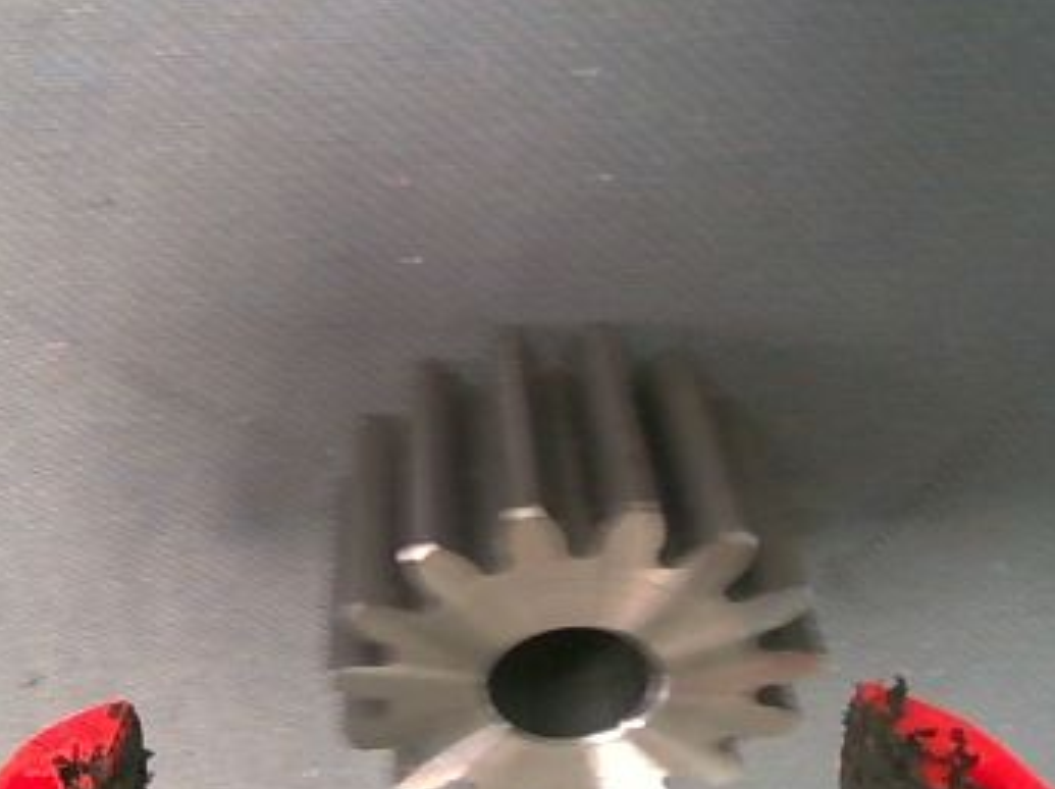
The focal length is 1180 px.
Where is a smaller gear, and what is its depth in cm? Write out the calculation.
Position in the image: (576, 588)
Edge pixels: (340, 551), (806, 590)
Size in pixels = sqrt((806 - 340)^2 + (590 - 551)^2) = 468 px
Actual size: about 3.8 cm
Distance from the camera = focal length * actual size / size in pixels = 1180 * 3.8 / 468 = 9.6 cm
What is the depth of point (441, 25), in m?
0.09
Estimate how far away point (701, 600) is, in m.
0.09
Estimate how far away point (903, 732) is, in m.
0.08
